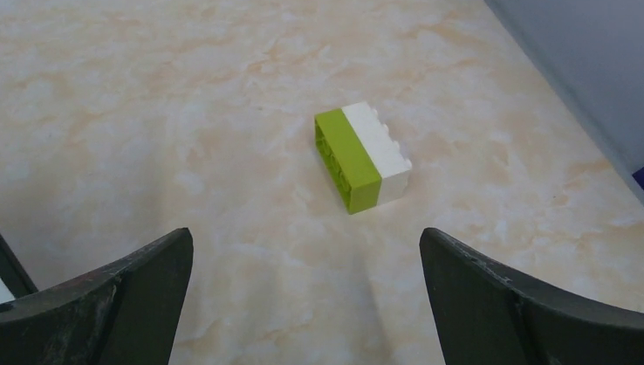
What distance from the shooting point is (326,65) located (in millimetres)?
333

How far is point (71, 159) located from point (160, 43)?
0.143 meters

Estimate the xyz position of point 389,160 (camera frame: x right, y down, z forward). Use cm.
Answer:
(4.2, -1.4, 23.4)

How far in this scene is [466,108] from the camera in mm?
303

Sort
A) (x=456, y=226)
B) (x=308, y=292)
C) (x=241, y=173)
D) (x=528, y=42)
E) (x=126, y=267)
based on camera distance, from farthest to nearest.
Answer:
(x=528, y=42) → (x=241, y=173) → (x=456, y=226) → (x=308, y=292) → (x=126, y=267)

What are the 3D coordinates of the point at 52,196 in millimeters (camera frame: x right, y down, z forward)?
(-187, 9, 257)

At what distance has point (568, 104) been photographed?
30.5 cm

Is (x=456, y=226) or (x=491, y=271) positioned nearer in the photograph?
(x=491, y=271)

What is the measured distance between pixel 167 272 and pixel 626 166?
35.4cm

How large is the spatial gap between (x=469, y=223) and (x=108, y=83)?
311mm

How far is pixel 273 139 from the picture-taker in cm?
28.5

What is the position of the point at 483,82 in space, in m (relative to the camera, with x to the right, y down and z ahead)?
(0.136, -0.084, 0.319)

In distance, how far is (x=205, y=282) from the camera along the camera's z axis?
0.728 ft

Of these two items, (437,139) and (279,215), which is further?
(437,139)

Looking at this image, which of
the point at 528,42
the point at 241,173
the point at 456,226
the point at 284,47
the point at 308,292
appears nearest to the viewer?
the point at 308,292

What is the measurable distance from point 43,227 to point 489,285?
0.270 meters

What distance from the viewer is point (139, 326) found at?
0.099 m

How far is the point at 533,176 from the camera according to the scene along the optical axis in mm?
264

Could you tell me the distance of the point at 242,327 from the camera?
8.14 inches

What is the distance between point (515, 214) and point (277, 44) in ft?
0.811

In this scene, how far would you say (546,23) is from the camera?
37.5 cm

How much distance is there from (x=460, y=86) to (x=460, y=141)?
62mm

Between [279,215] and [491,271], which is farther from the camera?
[279,215]
